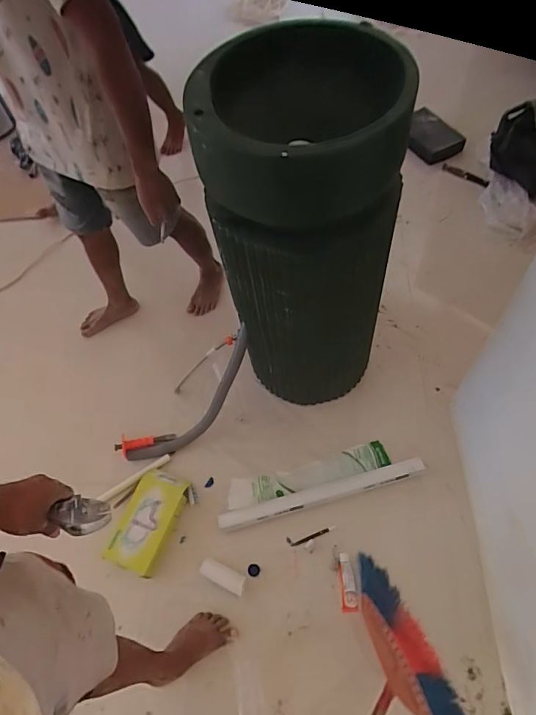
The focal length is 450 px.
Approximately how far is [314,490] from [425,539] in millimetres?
317

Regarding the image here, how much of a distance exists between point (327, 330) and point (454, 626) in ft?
2.614

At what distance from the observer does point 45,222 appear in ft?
6.129

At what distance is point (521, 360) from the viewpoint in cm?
103.4

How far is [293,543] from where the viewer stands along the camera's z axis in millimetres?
1220

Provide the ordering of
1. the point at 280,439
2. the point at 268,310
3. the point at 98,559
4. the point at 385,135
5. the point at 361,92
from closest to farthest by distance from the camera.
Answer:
the point at 385,135
the point at 361,92
the point at 268,310
the point at 98,559
the point at 280,439

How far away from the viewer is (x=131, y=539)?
1216 mm

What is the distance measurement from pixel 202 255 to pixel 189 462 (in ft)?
2.229

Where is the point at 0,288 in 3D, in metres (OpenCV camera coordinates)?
(-1.126, -0.289, 1.879)

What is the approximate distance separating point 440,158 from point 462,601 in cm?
160.3

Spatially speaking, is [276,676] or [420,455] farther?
[420,455]

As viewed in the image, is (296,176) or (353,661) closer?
(296,176)

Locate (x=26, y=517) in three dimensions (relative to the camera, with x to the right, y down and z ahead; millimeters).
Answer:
(-313, 208, 579)

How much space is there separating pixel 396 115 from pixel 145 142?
1.576 feet

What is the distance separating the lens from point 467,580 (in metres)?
1.135

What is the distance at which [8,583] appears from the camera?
614mm

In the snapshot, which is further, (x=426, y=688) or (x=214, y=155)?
(x=426, y=688)

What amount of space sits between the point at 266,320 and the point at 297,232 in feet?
1.053

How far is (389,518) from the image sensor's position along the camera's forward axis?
1222 mm

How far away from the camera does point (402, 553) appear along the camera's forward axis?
3.911 ft

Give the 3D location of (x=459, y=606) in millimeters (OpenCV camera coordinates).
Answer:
(479, 624, 1119)

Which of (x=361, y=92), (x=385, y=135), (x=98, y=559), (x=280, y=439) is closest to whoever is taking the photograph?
(x=385, y=135)

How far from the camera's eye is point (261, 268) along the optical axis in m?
0.894
